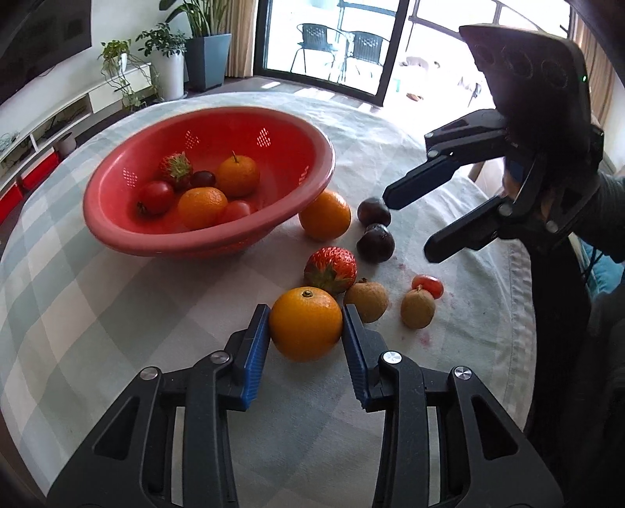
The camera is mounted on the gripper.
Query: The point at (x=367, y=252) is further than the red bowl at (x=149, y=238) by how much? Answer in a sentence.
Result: Behind the red bowl at (x=149, y=238), at a greater camera distance, sits the point at (x=367, y=252), by 3 inches.
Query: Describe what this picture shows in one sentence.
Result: A gripper holds an orange fruit above a round table with a checked cloth, where other fruit lies around and inside a red colander, while a second gripper reaches in from the right.
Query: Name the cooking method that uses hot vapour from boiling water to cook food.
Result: Steaming
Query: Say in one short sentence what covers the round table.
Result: A checked cloth is on the table.
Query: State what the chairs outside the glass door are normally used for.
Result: Sitting on
